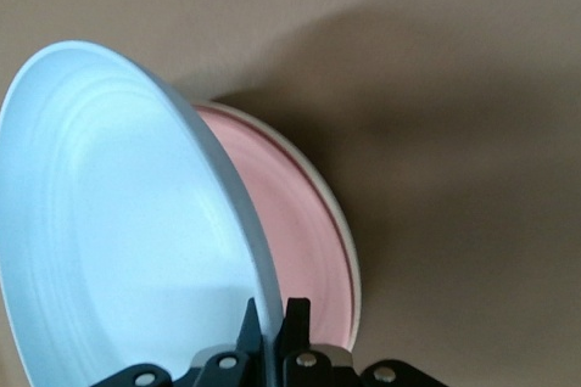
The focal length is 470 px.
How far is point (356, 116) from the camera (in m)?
0.25
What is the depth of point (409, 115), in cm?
23.3
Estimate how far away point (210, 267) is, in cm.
19.5
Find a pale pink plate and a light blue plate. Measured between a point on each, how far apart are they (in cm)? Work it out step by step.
Pale pink plate: pixel (302, 220), depth ≈ 24.5 cm
Light blue plate: pixel (132, 253), depth ≈ 21.8 cm
Gap across the image ≈ 7.9 cm
Depth gap = 24.5 − 21.8 = 2.7 cm
Total distance = √(gap across the image² + depth gap²) = √(7.9² + 2.7²) = 8.3 cm
